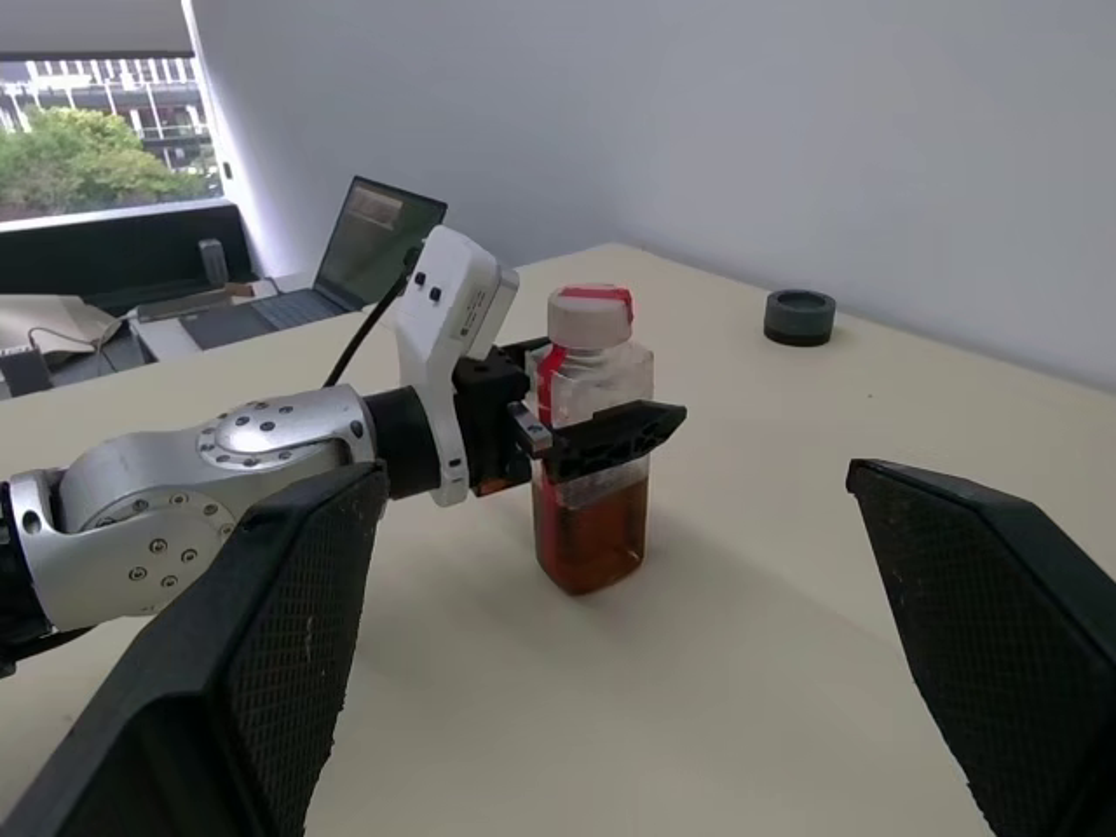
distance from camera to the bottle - 33.2 cm
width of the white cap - 3.5 cm
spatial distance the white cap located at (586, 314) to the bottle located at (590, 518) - 10.4 cm
